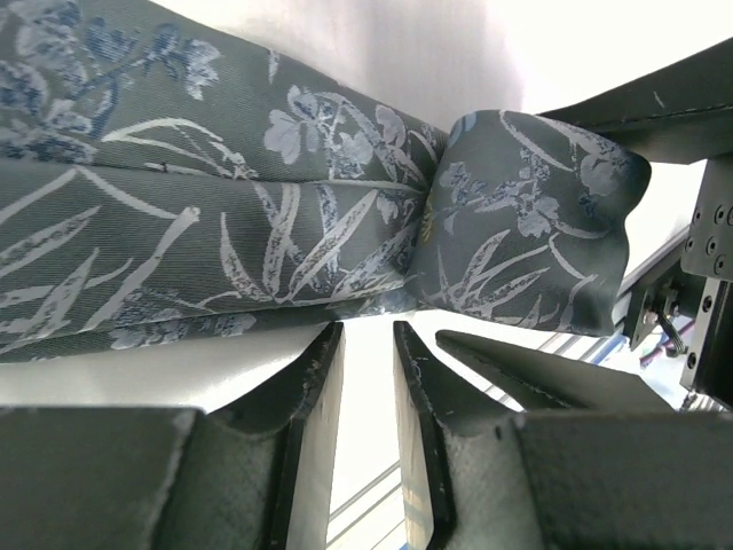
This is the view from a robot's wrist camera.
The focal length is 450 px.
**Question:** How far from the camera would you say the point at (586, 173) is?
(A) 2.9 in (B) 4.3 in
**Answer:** (B) 4.3 in

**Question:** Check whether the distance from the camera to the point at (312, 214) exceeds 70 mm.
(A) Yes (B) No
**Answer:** (A) Yes

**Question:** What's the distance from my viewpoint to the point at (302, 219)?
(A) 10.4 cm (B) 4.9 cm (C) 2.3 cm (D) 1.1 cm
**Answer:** (A) 10.4 cm

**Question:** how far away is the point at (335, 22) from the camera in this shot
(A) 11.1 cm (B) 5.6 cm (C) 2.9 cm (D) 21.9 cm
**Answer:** (A) 11.1 cm

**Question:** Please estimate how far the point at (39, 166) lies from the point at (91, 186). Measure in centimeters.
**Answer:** 0.7 cm.

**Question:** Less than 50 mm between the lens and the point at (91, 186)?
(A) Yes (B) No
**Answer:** (B) No

